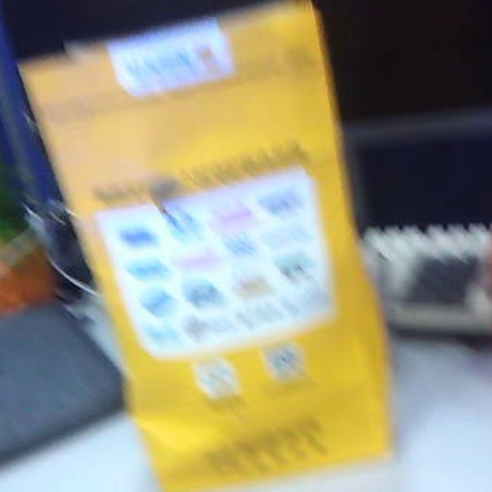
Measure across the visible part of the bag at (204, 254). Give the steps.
True span ≈ 14.4 cm
Edges: (97, 277), (351, 223)
Span in pixels = √((351 - 97)² + (277 - 223)²) = 260 px
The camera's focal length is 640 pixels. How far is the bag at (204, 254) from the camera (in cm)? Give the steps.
Depth = focal length × true span / span in pixels = 640 × 14.4 / 260 = 35.4 cm
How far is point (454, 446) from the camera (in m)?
0.42
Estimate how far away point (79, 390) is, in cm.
53.7
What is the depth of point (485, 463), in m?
0.40
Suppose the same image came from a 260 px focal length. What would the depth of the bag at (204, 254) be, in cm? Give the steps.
Depth = focal length × true span / span in pixels = 260 × 14.4 / 260 = 14.4 cm
